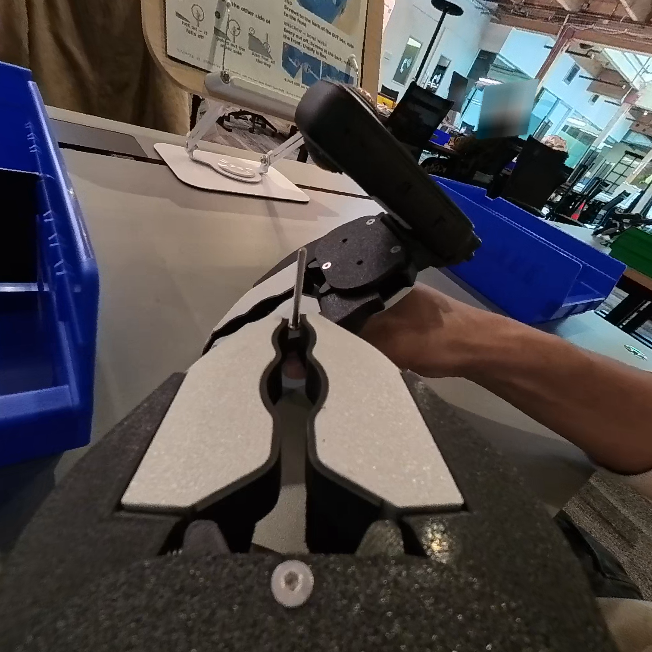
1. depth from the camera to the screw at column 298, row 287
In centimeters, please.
15.2 centimeters
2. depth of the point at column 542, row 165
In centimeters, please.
246.5 centimeters
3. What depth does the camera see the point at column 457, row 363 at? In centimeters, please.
24.7 centimeters
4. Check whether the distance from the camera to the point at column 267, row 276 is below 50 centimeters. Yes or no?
Yes
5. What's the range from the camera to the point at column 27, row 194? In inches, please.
7.5 inches
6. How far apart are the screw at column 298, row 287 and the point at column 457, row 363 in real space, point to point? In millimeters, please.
145 millimeters
